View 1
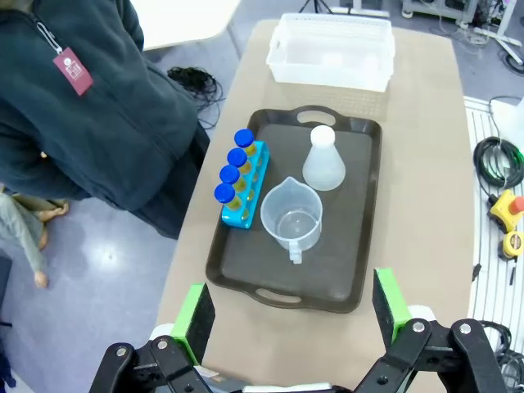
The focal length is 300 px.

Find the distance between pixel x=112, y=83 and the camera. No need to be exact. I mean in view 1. 0.49m
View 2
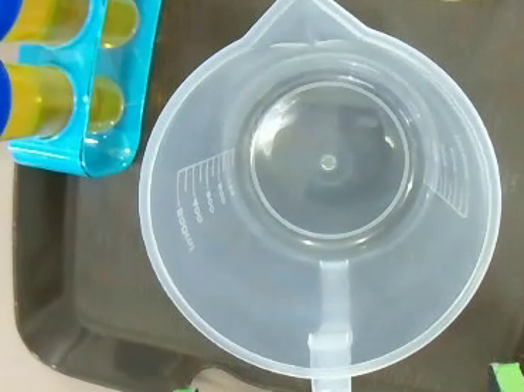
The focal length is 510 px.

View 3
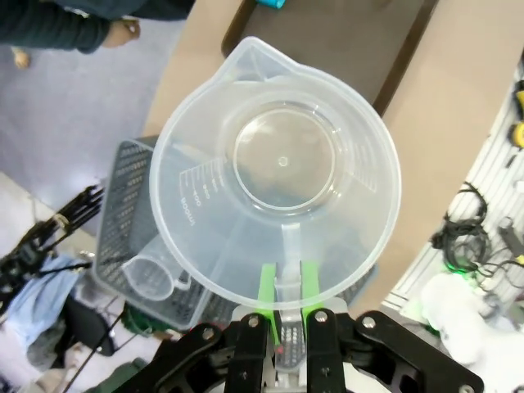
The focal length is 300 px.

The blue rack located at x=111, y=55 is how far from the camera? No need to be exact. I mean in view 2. 0.20m
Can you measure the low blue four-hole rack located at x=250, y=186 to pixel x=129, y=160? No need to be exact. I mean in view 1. 0.27m
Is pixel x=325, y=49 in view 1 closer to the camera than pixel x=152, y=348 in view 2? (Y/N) N
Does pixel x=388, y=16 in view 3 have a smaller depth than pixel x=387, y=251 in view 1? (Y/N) Y
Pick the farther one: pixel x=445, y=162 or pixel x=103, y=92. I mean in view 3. pixel x=103, y=92
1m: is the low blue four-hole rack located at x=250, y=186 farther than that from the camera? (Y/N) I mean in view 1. N
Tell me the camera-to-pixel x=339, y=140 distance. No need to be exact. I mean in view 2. 0.23m
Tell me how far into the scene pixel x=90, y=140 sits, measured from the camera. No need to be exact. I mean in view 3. 1.53m
